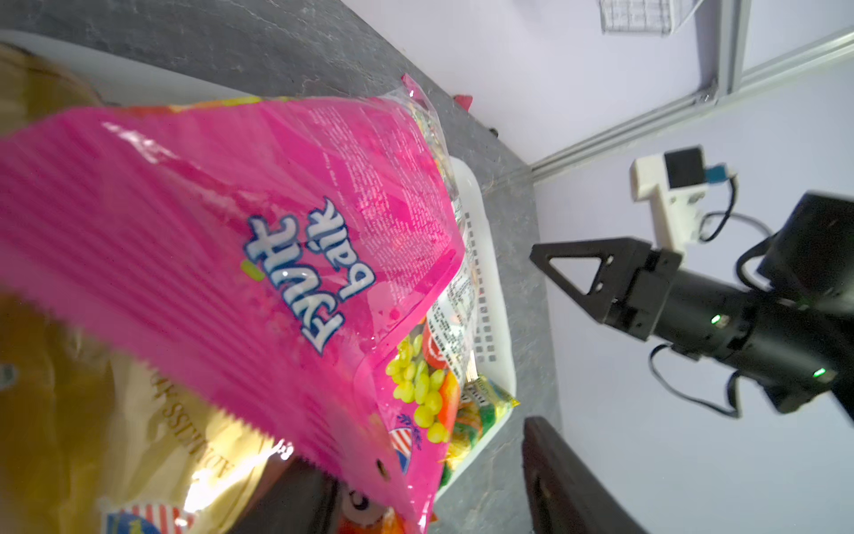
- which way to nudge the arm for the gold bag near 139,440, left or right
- left
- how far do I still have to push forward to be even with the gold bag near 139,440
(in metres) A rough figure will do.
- 0.01m
